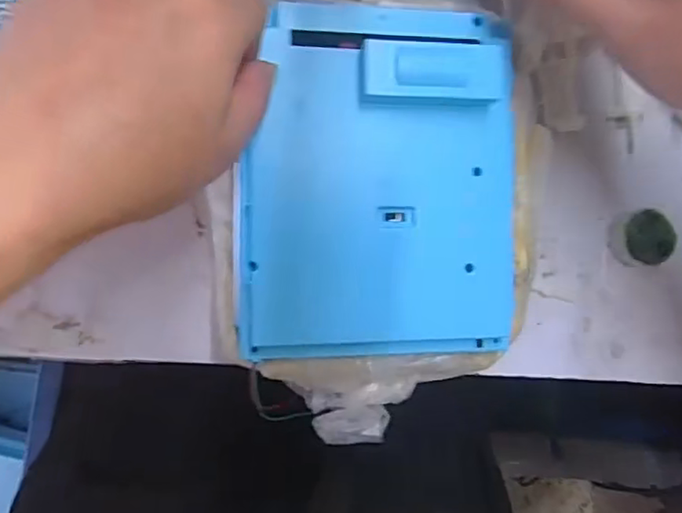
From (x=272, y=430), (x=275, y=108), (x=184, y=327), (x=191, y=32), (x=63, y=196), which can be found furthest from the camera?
(x=272, y=430)

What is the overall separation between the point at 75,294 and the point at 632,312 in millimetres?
314

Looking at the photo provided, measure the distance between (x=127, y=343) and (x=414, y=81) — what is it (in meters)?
0.197

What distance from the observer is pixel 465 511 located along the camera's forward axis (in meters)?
0.432

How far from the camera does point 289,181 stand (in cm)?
26.3

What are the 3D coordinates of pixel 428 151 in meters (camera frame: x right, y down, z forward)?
(0.040, -0.048, 0.271)

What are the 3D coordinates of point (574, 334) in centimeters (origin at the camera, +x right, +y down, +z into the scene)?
(13.7, 4.5, 35.8)

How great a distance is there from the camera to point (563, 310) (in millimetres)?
355

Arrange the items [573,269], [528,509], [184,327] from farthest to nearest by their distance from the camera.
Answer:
1. [528,509]
2. [573,269]
3. [184,327]

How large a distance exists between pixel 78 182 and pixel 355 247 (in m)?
0.133

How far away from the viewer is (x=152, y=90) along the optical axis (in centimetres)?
17.7

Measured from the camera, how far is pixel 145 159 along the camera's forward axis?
176 millimetres

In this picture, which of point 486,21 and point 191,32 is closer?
point 191,32

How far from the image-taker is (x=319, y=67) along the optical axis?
0.862ft

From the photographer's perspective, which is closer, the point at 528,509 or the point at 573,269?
the point at 573,269

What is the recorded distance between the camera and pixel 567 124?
337 millimetres

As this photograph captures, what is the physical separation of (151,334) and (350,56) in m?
0.174

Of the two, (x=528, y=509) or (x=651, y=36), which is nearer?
(x=651, y=36)

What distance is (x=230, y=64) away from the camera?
0.197m

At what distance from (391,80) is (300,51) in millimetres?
43

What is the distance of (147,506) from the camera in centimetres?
39.4

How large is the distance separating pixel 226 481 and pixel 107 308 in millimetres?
144

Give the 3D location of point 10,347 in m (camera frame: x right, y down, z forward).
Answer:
(-0.166, 0.045, 0.309)
